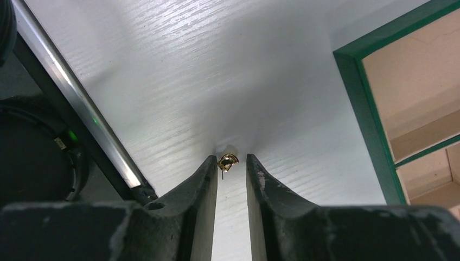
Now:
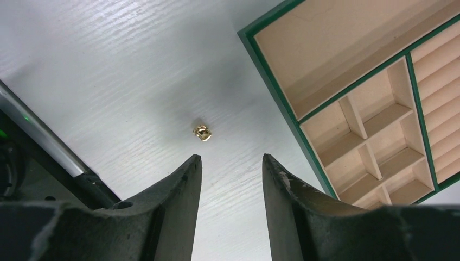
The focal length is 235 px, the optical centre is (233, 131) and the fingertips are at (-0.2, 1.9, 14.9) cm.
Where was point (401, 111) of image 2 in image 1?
out of view
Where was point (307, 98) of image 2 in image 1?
[405, 135]
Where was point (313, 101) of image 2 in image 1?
[416, 141]
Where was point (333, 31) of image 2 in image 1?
[458, 57]
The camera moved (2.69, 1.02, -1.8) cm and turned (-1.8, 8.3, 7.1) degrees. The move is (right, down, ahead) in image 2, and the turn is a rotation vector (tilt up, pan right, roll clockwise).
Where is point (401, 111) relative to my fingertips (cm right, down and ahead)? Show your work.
In image 1: out of view, so can't triangulate
Depth by eye ≈ 17.9 cm
Right of the camera ≈ 13.0 cm
Down from the camera ≈ -1.5 cm
Offset = (right, down, depth) - fingertips = (13.0, -1.5, 17.9) - (-0.2, 1.9, 14.9) = (13.2, -3.4, 3.0) cm
Is that point where the fingertips would close? no
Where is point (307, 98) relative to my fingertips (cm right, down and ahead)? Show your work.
In image 1: (405, 135)
Lens distortion: small
Without the rotation = (405, 135) rotated by (1.8, -8.3, -7.1) degrees = (357, 110)
Shift in x = 357 - 307 = 50 px
Pixels from centre = 357 - 233 = 124 px
Depth = (focal length * move right - pixels from centre * move ahead) / shift = (235 * 2.69 - 124 * (-1.8)) / 50 = (632.15 - (-223.2)) / 50 = 855.35 / 50 = 17.1 cm
Right of the camera = (x - centre x) * depth / focal length = (307 - 233) * 17.1 / 235 = 5.4 cm
Down from the camera = (y - centre y) * depth / focal length = (98 - 131) * 17.1 / 235 = -2.4 cm
Offset = (right, down, depth) - fingertips = (5.4, -2.4, 17.1) - (-0.2, 1.9, 14.9) = (5.6, -4.3, 2.2) cm
Is that point where the fingertips would close? no
